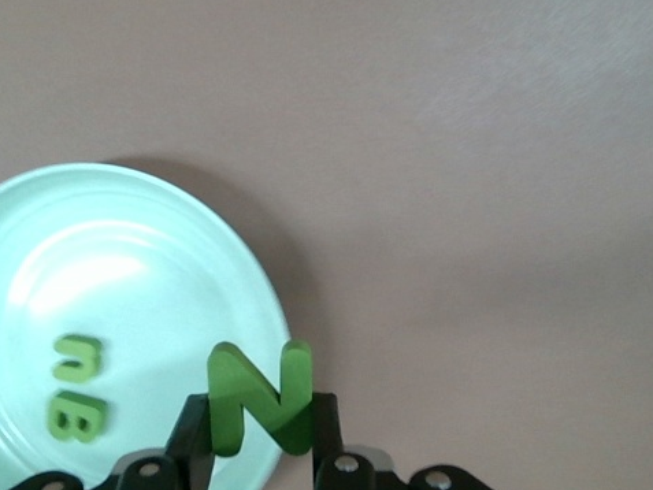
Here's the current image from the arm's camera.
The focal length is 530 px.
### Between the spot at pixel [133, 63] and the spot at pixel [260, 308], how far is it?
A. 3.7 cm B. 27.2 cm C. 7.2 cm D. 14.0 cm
D

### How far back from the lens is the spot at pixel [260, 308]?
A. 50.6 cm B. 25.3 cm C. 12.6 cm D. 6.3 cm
B

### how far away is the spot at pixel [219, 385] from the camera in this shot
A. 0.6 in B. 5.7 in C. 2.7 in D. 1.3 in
B

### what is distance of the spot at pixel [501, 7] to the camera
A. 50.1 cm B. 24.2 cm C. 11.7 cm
B

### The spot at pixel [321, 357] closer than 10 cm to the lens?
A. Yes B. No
B

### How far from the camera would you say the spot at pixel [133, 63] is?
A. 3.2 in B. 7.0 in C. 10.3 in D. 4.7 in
C

